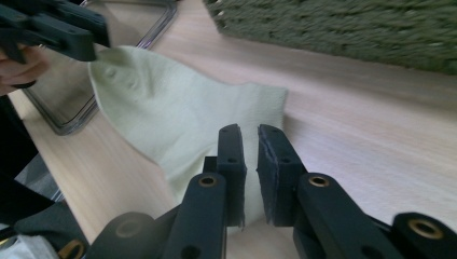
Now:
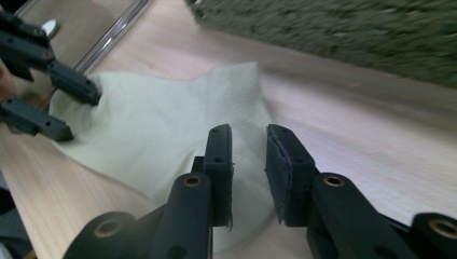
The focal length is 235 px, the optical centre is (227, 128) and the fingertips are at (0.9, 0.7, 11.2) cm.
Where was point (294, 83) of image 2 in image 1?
[310, 78]
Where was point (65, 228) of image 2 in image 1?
[104, 204]
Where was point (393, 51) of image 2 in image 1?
[396, 45]
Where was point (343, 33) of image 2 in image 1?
[351, 33]
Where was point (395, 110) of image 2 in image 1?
[401, 96]
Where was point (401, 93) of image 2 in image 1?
[405, 81]
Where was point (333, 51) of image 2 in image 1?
[343, 48]
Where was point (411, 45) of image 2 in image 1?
[411, 39]
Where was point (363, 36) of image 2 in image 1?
[369, 33]
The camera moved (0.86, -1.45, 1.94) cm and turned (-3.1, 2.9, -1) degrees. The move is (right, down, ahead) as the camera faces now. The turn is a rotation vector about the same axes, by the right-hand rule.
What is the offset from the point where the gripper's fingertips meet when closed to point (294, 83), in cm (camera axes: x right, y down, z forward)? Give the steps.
Same point in image 1: (310, 78)
Lens distortion: small
Without the rotation = (310, 78) rotated by (3.1, -2.9, 1) degrees = (299, 67)
Parallax in y = 67 − 83 = -16 px
Pixels from centre = 67 − 128 = -61 px
Depth = (focal length × move down − pixels from centre × move ahead) / parallax = (235 × (-1.45) − (-61) × 1.94) / (-16) = (-340.75 − (-118.34)) / (-16) = -222.41 / (-16) = 13.9 cm
Right of the camera = (x − centre x) × depth / focal length = (294 − 227) × 13.9 / 235 = 4.0 cm
Down from the camera = (y − centre y) × depth / focal length = (83 − 128) × 13.9 / 235 = -2.7 cm
From the fingertips = (right, down, depth) − fingertips = (4.0, -2.7, 13.9) − (0.9, 0.7, 11.2) = (3.1, -3.4, 2.7) cm
Is that point where the fingertips would close? no
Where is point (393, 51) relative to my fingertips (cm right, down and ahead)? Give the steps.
Same point in image 1: (396, 45)
Lens distortion: small
Without the rotation = (396, 45) rotated by (3.1, -2.9, 1) degrees = (383, 36)
Parallax in y = 36 − 51 = -15 px
Pixels from centre = 36 − 128 = -92 px
Depth = (focal length × move down − pixels from centre × move ahead) / parallax = (235 × (-1.45) − (-92) × 1.94) / (-15) = (-340.75 − (-178.48)) / (-15) = -162.27 / (-15) = 10.8 cm
Right of the camera = (x − centre x) × depth / focal length = (393 − 227) × 10.8 / 235 = 7.6 cm
Down from the camera = (y − centre y) × depth / focal length = (51 − 128) × 10.8 / 235 = -3.5 cm
From the fingertips = (right, down, depth) − fingertips = (7.6, -3.5, 10.8) − (0.9, 0.7, 11.2) = (6.7, -4.2, -0.4) cm
Is that point where the fingertips would close? no
